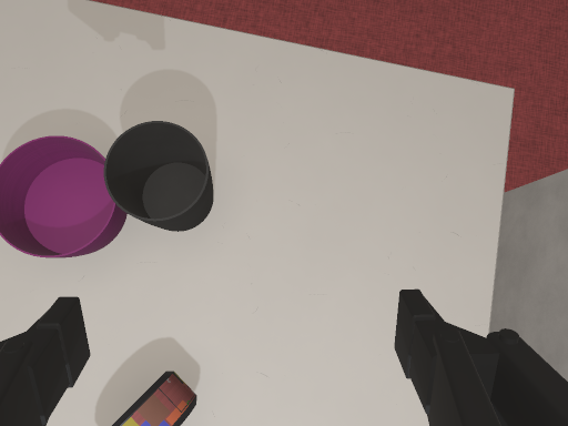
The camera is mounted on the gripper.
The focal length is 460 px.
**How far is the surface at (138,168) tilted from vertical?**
3 deg

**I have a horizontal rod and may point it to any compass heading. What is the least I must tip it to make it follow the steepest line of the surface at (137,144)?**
88 deg

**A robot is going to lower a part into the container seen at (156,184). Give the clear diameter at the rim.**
7 cm

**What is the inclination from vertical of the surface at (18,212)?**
7 deg

